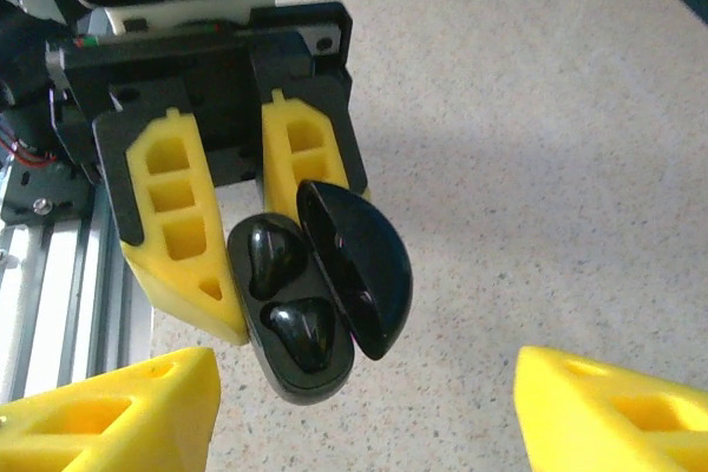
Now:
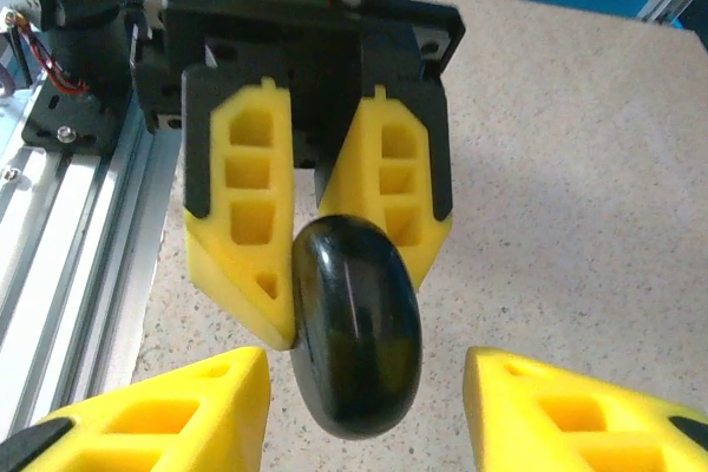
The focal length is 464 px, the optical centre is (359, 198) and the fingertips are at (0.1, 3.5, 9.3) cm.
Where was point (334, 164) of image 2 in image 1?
[263, 169]
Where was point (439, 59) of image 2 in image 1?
[337, 52]
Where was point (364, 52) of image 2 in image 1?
[255, 64]
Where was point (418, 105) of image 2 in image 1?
[316, 98]
